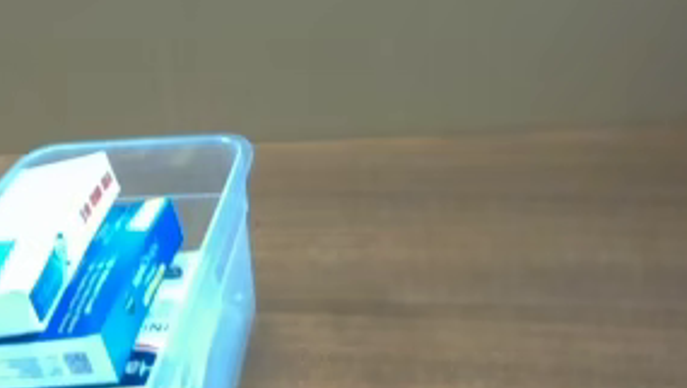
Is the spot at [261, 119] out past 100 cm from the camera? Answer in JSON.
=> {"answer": false}
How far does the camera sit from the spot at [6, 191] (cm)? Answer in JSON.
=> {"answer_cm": 37.7}
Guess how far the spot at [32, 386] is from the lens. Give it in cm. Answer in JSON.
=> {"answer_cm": 32.3}
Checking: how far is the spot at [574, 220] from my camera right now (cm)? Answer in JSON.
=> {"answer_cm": 50.3}
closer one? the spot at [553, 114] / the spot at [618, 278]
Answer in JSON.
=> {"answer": "spot at [618, 278]"}
